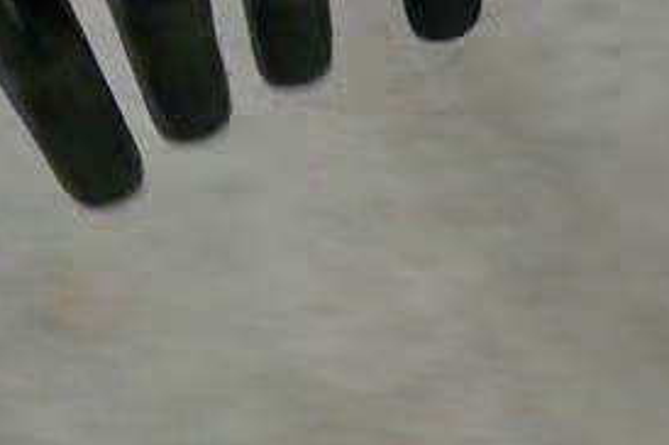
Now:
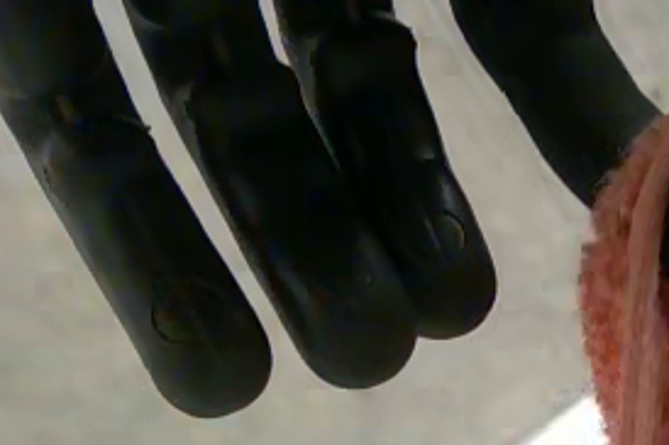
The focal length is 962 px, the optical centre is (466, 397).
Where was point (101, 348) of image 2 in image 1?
out of view
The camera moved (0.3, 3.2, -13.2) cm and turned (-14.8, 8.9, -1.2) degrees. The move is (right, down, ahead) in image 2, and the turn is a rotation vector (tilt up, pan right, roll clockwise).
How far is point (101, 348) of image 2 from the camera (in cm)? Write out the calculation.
In image 1: out of view, so can't triangulate
Estimated depth ≈ 63.2 cm
